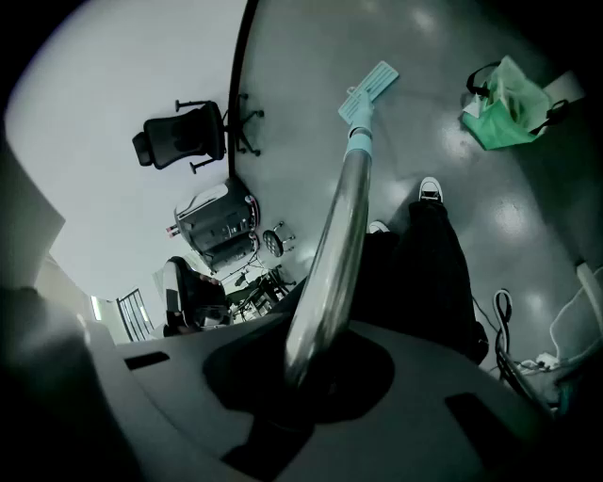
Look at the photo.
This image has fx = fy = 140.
Along the viewing axis, the point at (234, 250) lies beyond the point at (323, 119) by 1.80 meters.
The point at (301, 158) is at a depth of 0.99 meters.
The depth of the point at (214, 235) is 1.73 meters.
Out of the point at (370, 219) and the point at (228, 150), the one further from the camera is the point at (228, 150).
From the lens, the point at (213, 249) is about 2.19 meters away.
